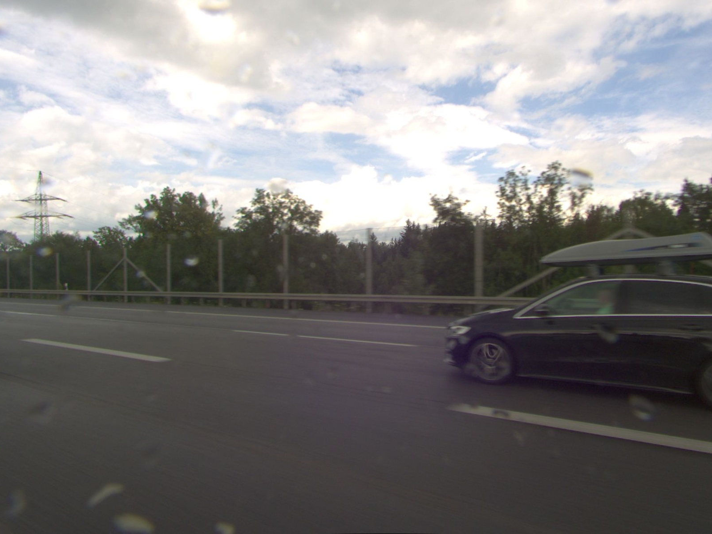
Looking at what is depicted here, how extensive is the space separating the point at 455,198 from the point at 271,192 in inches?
1048

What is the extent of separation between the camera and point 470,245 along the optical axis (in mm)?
41247

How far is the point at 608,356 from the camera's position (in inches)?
204

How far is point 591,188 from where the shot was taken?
48.7m

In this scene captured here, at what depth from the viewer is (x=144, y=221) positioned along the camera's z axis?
2841 inches

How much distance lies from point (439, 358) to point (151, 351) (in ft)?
19.3

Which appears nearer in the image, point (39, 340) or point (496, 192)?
point (39, 340)

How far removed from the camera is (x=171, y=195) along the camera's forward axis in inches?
2857

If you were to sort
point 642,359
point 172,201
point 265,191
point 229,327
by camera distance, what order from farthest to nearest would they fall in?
point 172,201 → point 265,191 → point 229,327 → point 642,359

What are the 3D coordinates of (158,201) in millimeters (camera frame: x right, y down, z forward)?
(-31514, -9962, 72267)

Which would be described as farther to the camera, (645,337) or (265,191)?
(265,191)

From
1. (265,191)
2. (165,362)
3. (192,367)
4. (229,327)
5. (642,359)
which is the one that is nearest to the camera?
(642,359)

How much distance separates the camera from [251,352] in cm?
916

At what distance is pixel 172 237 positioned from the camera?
6992 centimetres

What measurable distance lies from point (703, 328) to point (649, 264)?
121cm

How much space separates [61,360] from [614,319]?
955cm

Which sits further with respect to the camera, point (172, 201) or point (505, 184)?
point (172, 201)

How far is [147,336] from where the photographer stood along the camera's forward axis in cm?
1207

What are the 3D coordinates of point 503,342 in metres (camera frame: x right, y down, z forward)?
(2.05, 1.01, 5.93)

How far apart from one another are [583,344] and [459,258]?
37964 mm

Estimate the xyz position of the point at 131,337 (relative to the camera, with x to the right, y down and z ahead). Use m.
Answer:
(-5.98, 1.82, 12.10)

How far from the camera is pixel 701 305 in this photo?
15.9 feet

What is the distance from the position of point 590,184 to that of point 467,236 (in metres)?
21.8
